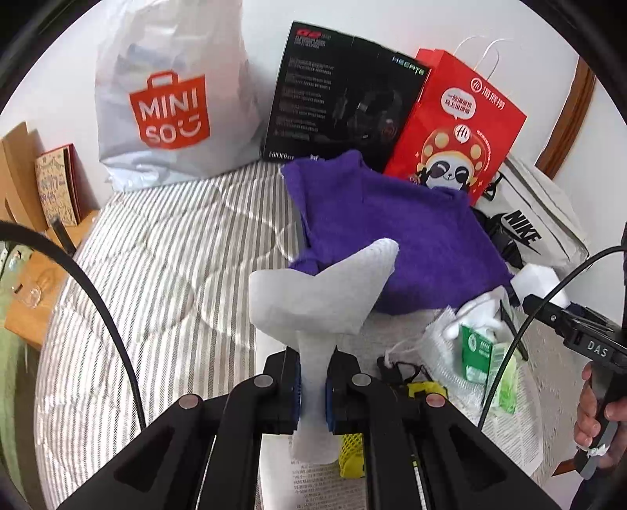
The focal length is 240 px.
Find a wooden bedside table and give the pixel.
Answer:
[39, 283]

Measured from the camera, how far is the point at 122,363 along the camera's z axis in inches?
5.62

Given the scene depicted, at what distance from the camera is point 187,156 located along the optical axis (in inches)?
9.73

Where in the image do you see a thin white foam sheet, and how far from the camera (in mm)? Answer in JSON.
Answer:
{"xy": [317, 290], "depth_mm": 106}

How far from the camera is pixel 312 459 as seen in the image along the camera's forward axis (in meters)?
0.082

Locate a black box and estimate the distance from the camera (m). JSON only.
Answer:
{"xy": [345, 93], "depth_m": 0.272}

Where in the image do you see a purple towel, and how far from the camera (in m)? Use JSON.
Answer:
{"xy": [392, 219], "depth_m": 0.329}

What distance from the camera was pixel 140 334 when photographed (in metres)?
0.163

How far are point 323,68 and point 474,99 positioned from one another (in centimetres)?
25.5

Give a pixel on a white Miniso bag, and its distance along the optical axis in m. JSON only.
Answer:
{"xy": [169, 105], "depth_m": 0.172}

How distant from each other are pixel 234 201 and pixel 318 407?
26.5 centimetres

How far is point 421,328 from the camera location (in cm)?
22.8

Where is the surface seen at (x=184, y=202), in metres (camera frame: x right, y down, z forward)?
(-0.158, -0.088, 0.266)

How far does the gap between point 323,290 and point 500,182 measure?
50.7 cm

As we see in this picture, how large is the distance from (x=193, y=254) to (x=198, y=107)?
0.162 m

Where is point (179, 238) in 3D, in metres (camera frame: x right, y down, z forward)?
(-0.141, -0.036, 0.231)

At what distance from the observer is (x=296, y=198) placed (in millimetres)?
251

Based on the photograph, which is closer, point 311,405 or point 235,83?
point 311,405

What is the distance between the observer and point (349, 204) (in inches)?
12.35

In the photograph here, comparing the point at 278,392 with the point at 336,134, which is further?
the point at 336,134

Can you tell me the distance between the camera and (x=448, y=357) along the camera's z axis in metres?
0.208

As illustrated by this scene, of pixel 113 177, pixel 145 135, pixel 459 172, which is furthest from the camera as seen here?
pixel 459 172
